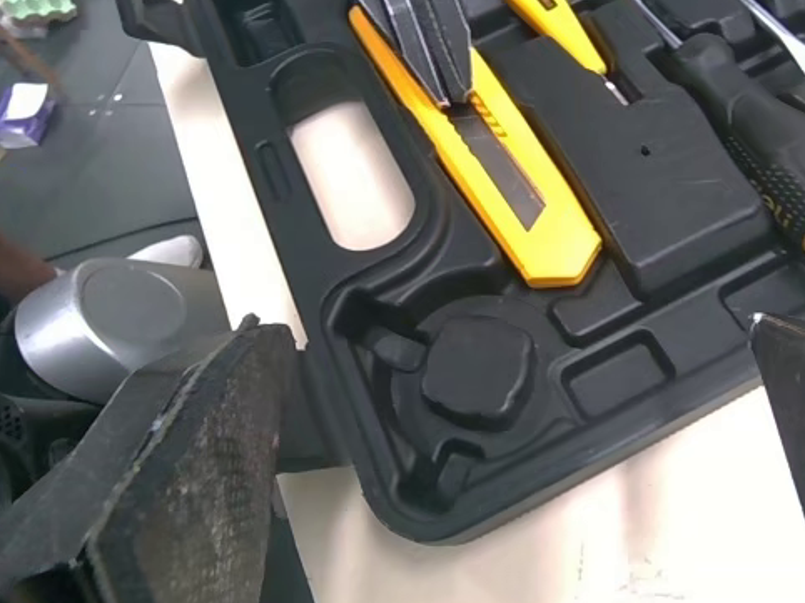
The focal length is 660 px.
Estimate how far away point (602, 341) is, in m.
0.166
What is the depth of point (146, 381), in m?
0.070
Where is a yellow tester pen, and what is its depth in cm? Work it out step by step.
Location: (486, 146)
Opposite edges: (442, 160), (516, 110)
Size in the image = sqrt((516 - 442)^2 + (160 - 110)^2) = 89 px
Physical size: about 2.7 cm
Depth = focal length * physical size / size in the image = 660 * 2.7 / 89 = 20.0 cm
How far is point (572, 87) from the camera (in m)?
0.197
